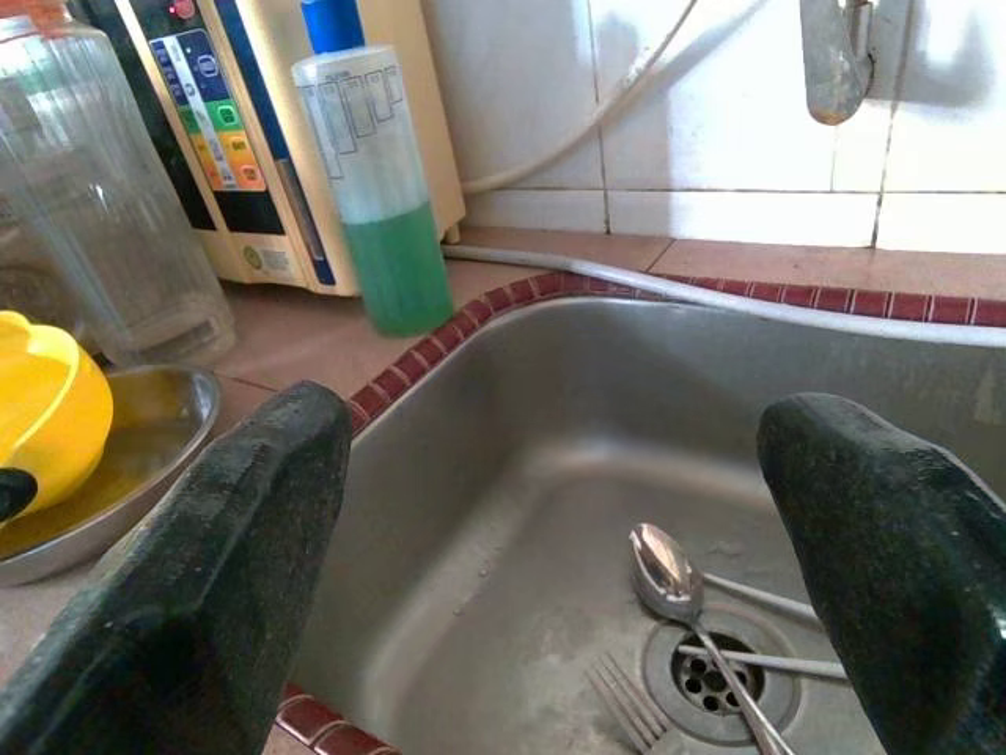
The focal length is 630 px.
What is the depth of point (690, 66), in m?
0.418
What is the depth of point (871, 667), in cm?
7.4
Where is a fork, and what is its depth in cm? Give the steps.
Location: (634, 708)
Edges: (618, 722), (652, 698)
Span in pixels = √((652 - 618)² + (722 - 698)²) = 42 px
Physical span ≈ 2.3 cm
Distance from the camera = focal length × physical span / span in pixels = 630 × 2.3 / 42 = 34.5 cm
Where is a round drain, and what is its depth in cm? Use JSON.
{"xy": [686, 685], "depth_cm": 35.9}
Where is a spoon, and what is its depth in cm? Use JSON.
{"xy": [668, 585], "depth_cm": 39.6}
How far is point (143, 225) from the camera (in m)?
0.392
